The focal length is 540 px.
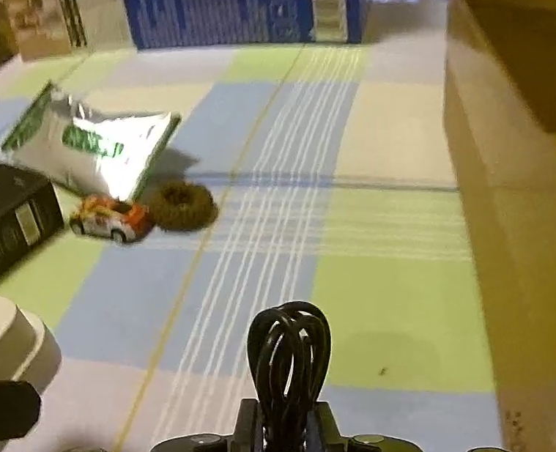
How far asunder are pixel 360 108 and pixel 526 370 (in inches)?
12.94

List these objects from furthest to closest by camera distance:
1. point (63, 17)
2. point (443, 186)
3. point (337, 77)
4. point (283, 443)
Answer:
point (63, 17), point (337, 77), point (443, 186), point (283, 443)

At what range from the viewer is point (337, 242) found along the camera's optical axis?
0.34 meters

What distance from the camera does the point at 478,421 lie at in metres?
0.23

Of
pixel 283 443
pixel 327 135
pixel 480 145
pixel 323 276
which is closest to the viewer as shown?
pixel 283 443

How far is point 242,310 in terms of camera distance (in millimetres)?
301

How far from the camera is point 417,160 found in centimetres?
40.2

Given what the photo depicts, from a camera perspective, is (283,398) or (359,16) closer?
(283,398)

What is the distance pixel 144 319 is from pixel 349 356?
11.7cm

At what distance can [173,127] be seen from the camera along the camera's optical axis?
40.5 centimetres

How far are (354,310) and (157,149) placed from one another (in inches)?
7.73

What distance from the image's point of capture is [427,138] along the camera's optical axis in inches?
16.79

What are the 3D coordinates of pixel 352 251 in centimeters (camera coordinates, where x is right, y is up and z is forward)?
(4.5, -1.5, 33.0)

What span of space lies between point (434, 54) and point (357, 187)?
0.868 feet

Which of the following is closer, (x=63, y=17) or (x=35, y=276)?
(x=35, y=276)

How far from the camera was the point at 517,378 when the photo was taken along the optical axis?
7.87 inches

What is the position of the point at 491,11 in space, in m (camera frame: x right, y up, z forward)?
(0.156, 0.162, 0.362)

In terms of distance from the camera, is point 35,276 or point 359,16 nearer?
point 35,276

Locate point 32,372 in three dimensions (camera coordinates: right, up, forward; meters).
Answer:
(-0.078, -0.045, 0.157)

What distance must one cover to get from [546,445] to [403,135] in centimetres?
31.4

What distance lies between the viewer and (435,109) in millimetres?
464

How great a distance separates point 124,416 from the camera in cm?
25.0

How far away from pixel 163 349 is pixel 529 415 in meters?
0.19
